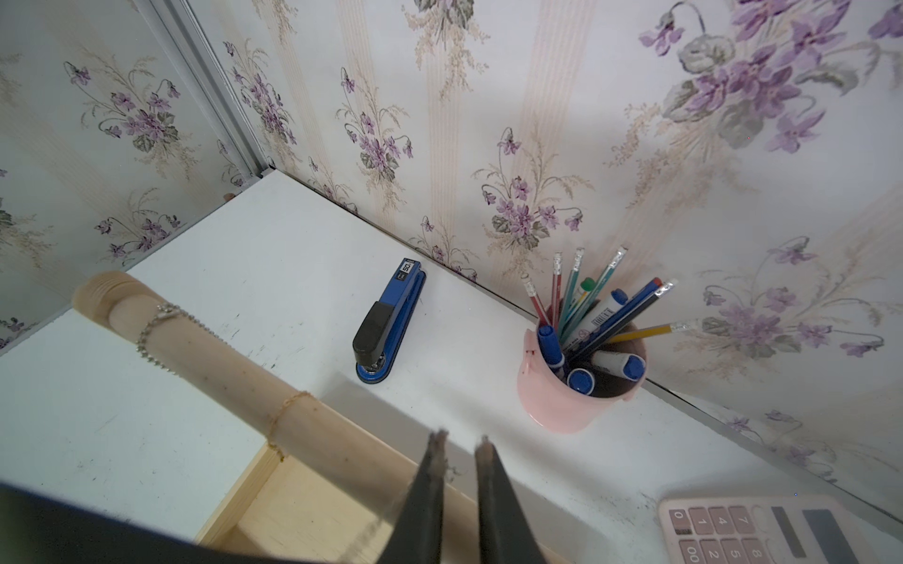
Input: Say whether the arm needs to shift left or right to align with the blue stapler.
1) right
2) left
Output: 2) left
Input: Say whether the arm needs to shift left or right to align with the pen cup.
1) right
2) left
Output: 1) right
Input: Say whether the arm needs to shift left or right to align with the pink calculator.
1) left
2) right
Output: 2) right
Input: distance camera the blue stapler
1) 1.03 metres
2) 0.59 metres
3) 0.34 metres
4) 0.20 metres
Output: 3) 0.34 metres
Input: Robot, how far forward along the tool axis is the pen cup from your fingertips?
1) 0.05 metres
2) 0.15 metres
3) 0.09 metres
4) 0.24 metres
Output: 2) 0.15 metres
